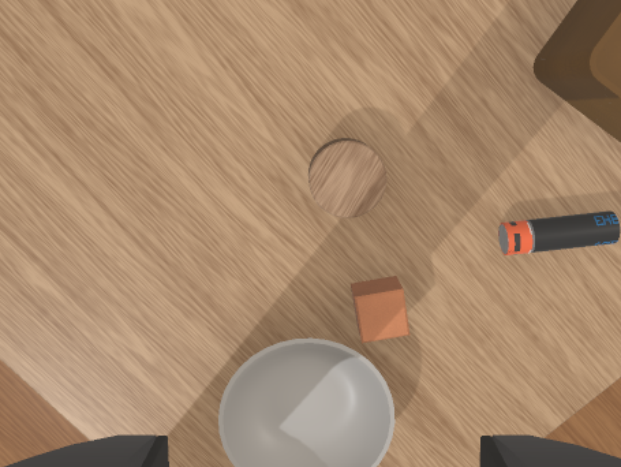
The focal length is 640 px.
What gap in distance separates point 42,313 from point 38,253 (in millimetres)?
40

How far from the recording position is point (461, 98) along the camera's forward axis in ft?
1.282

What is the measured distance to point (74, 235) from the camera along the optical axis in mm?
404

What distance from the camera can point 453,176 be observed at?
1.317 feet

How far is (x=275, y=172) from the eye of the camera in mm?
398

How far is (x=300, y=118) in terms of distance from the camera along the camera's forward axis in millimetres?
391

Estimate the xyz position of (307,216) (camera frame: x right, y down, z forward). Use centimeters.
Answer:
(-0.2, -1.1, 40.5)

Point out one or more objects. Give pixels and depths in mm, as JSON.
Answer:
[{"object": "bowl", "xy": [306, 418], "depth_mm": 432}, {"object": "battery", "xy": [558, 232], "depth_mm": 390}, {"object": "cube", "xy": [380, 309], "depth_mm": 388}, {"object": "cylinder", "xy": [347, 178], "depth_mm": 378}]

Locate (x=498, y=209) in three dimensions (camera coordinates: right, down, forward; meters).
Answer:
(0.121, -0.015, 0.407)

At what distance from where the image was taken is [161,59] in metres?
0.381

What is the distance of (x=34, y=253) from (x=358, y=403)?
0.231 m

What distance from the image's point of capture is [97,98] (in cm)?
38.6

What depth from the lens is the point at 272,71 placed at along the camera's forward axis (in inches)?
15.14

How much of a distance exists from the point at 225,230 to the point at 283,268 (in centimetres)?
4.4
